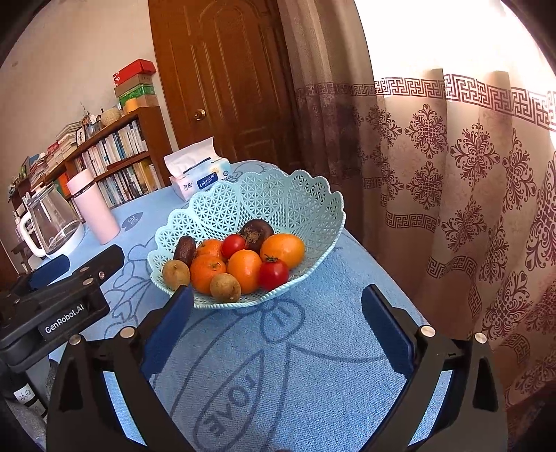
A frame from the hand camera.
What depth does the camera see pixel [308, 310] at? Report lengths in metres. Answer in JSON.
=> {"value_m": 0.173}
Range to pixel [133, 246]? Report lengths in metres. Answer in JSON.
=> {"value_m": 0.310}
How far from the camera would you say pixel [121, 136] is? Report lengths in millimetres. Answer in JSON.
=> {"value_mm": 962}
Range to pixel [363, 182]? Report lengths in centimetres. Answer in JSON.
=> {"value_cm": 84.6}
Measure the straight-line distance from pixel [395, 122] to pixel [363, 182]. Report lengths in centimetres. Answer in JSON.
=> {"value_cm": 42.2}
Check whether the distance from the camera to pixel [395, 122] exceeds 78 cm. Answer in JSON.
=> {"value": false}
